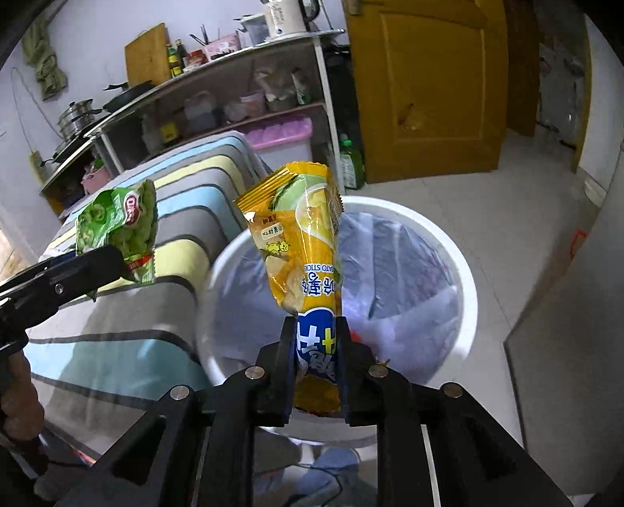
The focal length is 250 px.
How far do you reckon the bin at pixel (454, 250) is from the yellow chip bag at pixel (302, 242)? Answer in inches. Roughly 6.2 in.
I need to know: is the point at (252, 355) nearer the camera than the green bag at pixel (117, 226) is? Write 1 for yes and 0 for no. 0
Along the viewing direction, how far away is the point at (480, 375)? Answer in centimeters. It's about 47.5 cm away.
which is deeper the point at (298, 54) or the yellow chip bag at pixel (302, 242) That's the point at (298, 54).
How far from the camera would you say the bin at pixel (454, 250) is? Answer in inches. Close to 7.5 in.
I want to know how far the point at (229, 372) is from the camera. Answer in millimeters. Approximately 165 mm.
